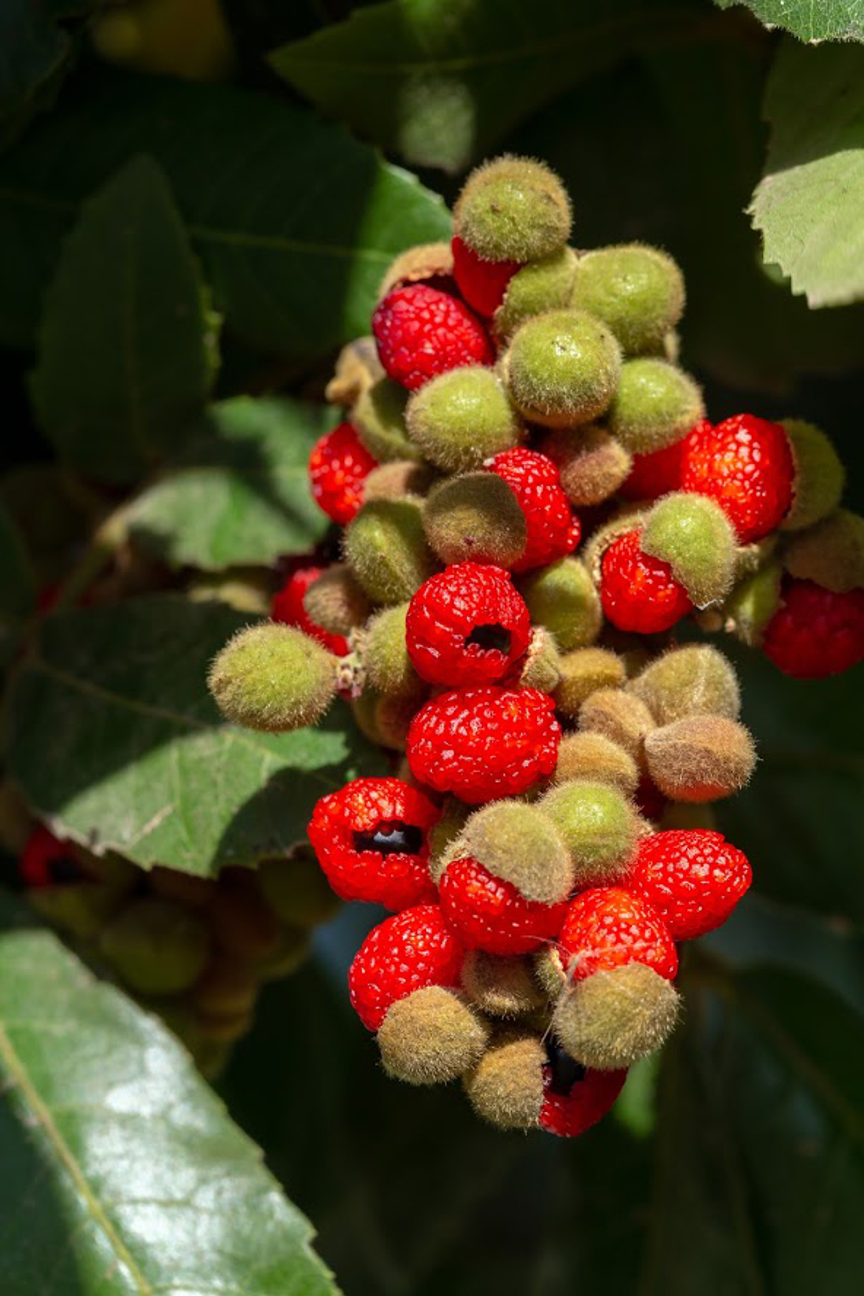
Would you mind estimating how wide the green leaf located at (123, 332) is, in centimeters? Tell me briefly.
Edge to edge, the green leaf located at (123, 332) spans 2.1 centimeters.
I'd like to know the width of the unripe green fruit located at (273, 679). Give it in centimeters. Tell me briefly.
To fit around the unripe green fruit located at (273, 679), the fingers should spread 1.1 centimeters.
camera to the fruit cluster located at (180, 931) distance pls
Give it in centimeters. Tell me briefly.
The range from the camera to the fruit cluster located at (180, 931) is 27.5 centimeters.
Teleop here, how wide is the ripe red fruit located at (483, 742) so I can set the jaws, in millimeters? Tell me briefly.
In reality, the ripe red fruit located at (483, 742) is 11 millimeters wide.
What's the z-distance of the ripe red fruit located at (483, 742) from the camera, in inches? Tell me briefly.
The camera is separated from the ripe red fruit located at (483, 742) by 8.5 inches.
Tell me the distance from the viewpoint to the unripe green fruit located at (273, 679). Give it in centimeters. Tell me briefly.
From the lens, the unripe green fruit located at (273, 679) is about 22.4 centimeters away.
